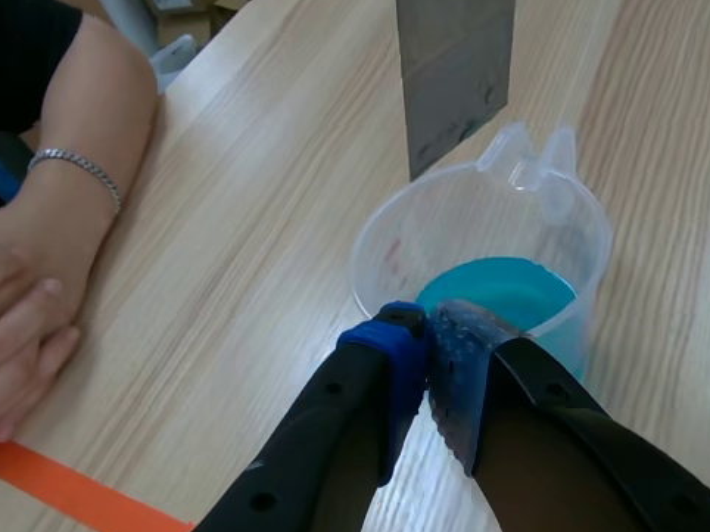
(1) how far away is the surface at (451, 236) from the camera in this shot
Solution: about 25.9 centimeters
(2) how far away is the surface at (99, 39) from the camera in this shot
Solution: about 53.4 centimeters
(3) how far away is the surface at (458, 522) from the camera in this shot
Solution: about 22.7 centimeters
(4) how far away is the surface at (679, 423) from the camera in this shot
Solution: about 22.5 centimeters
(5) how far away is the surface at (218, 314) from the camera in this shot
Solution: about 34.9 centimeters
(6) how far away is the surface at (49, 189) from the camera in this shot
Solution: about 40.4 centimeters
